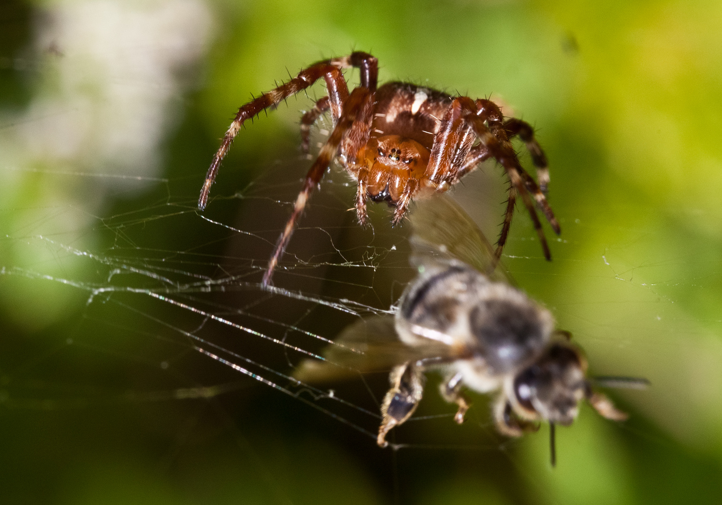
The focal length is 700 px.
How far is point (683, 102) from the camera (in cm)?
5.8
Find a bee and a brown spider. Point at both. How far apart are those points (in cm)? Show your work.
Bee: pixel (468, 337), depth ≈ 3.4 cm
Brown spider: pixel (400, 144), depth ≈ 4.8 cm
Offset in the image plane ≈ 1.2 cm
Depth offset = 4.8 − 3.4 = 1.4 cm
Distance = √(offset in the image plane² + depth offset²) = √(1.2² + 1.4²) = 1.8 cm
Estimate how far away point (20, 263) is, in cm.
4.7
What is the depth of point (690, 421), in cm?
4.6
